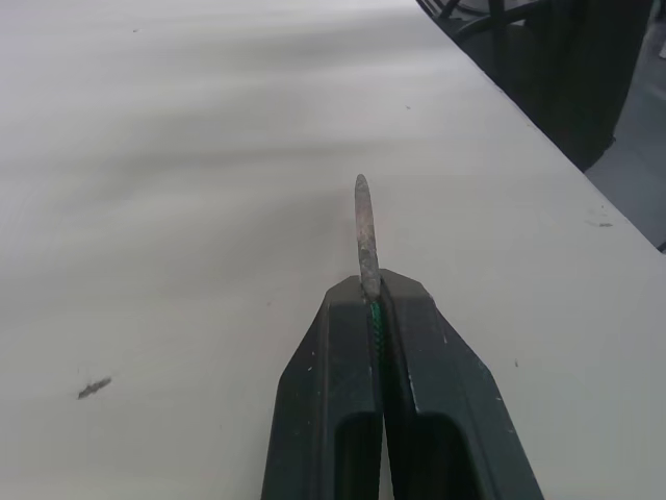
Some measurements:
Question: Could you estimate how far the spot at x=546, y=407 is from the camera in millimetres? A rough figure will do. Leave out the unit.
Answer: 94

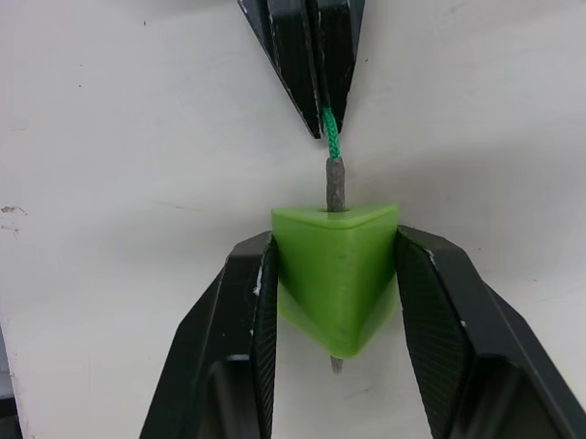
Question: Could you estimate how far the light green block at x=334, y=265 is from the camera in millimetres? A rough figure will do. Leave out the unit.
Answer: 79

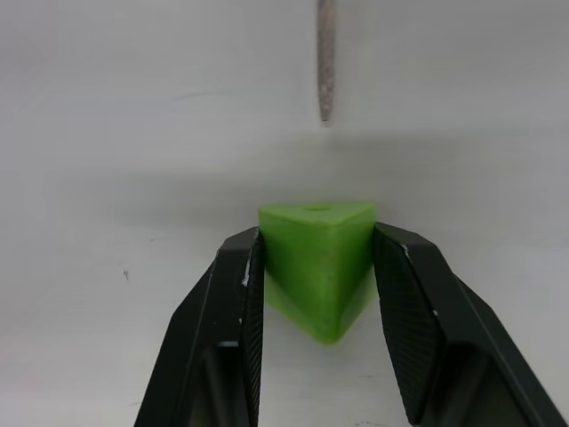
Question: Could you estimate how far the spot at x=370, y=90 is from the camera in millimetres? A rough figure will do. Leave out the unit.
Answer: 92

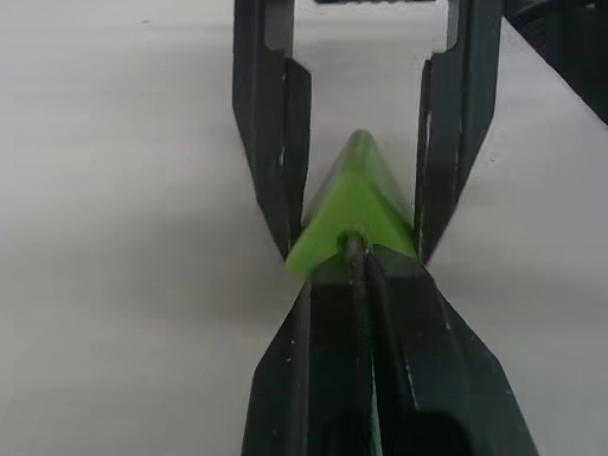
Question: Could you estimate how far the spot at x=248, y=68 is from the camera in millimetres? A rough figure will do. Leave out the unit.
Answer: 108

